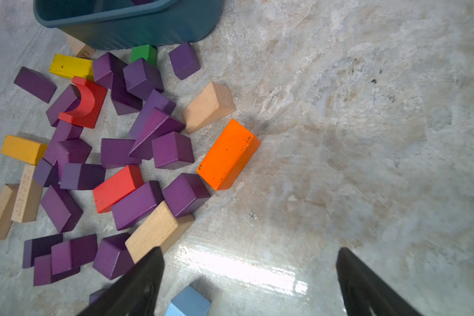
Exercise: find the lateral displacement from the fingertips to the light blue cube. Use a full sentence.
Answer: Seen from the wrist camera, the light blue cube is offset from the fingertips by 0.068 meters left.
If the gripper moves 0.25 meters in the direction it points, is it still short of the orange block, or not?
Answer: no
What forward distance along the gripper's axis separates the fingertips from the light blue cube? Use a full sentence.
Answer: Depth-wise, along the approach, the light blue cube lies in front of the fingers by 0.043 meters.
